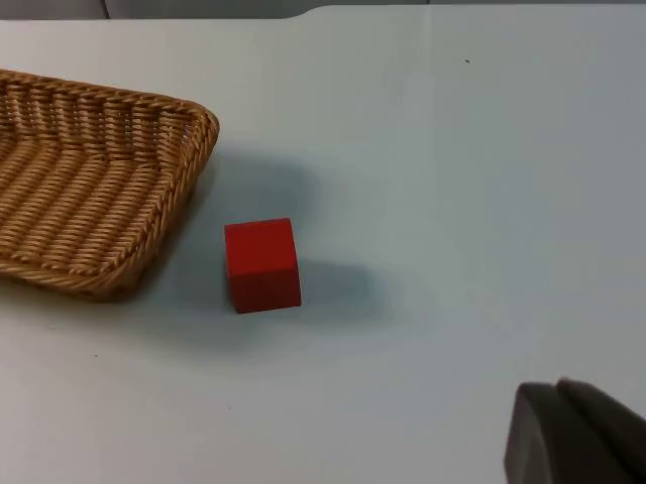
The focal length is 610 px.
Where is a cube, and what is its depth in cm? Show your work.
Position in the image: (263, 264)
Edges: (256, 222), (266, 310)
Size in the image = √((266 − 256)² + (310 − 222)²) = 89 px
Real size ≈ 6.6 cm
Depth = focal length × real size ÷ size in the image = 610 × 6.6 ÷ 89 = 45.2 cm
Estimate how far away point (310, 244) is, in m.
0.500
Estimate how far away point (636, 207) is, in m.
0.515
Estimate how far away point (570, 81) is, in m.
0.627
